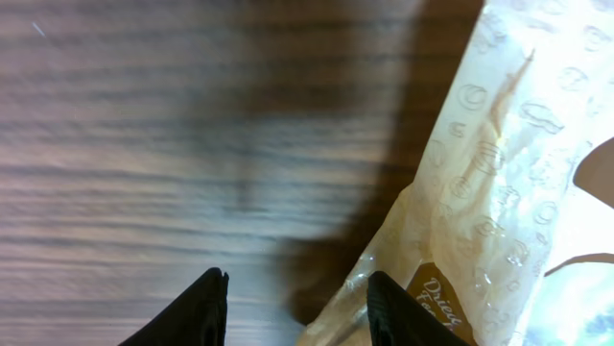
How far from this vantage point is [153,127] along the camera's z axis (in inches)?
3.79

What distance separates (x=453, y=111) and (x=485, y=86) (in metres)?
0.011

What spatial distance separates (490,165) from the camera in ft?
0.288

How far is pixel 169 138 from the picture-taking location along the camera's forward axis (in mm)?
98

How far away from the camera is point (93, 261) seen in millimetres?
122

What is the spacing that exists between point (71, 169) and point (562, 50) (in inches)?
5.87

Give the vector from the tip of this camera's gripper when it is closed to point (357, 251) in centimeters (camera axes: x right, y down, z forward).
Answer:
(2.1, -0.3, 2.9)

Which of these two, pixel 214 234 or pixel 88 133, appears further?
pixel 214 234

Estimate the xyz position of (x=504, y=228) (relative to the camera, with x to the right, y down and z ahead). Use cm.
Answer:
(5.9, 1.7, 9.2)

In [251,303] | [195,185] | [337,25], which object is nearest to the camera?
[337,25]

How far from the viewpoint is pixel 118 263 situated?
123 mm

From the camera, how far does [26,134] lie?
9.6 centimetres

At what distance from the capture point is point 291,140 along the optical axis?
0.100 meters

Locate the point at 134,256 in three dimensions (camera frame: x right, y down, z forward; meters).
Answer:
(-0.066, 0.033, 0.121)

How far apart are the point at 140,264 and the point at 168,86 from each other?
0.075 metres

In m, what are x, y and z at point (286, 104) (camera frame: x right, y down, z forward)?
(-0.005, -0.020, 0.094)

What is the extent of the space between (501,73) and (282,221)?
3.23 inches

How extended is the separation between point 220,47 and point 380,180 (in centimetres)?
6.6

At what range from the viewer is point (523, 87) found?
0.082 metres

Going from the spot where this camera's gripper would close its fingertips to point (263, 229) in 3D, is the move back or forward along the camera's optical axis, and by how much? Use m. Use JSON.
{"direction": "forward", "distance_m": 0.022}

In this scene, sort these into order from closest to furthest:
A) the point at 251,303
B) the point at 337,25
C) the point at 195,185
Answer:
the point at 337,25 < the point at 195,185 < the point at 251,303

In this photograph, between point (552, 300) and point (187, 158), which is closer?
point (187, 158)

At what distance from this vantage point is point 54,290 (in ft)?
0.421

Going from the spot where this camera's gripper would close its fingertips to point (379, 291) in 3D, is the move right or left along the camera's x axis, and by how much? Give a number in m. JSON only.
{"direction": "right", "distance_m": 0.020}

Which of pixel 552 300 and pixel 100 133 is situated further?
pixel 552 300

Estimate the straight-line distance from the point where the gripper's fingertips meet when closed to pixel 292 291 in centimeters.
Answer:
4.2

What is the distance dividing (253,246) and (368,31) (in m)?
0.085
